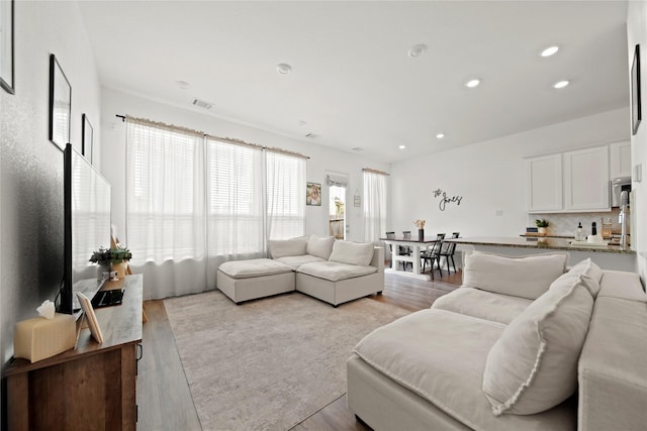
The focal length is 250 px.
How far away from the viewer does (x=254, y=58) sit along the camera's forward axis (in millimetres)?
2836

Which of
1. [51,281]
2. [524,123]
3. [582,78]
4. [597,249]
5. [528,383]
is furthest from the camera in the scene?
[524,123]

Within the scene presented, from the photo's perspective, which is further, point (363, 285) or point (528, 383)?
point (363, 285)

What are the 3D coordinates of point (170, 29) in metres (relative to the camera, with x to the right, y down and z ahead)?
(-1.46, -1.77, 2.42)

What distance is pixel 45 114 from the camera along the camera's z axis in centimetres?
148

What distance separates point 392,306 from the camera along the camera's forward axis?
349cm

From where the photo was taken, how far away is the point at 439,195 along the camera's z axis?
6.80 meters

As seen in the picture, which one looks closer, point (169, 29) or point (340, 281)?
point (169, 29)

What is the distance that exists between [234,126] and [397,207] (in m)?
5.20

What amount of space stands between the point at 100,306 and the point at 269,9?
8.61 ft

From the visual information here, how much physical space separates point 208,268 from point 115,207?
1.56 metres

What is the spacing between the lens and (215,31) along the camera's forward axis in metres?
2.45

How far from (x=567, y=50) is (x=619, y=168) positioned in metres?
2.81

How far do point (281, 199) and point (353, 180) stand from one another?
2399 mm

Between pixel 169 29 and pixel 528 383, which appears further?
pixel 169 29

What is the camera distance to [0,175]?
989mm

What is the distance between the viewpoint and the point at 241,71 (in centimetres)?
309

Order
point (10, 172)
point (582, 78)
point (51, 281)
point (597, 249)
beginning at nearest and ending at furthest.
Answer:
1. point (10, 172)
2. point (51, 281)
3. point (597, 249)
4. point (582, 78)

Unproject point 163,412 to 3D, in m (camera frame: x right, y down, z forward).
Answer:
(-1.00, 1.23, 1.59)

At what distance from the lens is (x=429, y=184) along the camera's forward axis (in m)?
7.01

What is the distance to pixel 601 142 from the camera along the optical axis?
4395mm

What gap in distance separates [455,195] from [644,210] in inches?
200

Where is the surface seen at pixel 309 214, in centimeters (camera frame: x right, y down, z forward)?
(-31, -2, 580)
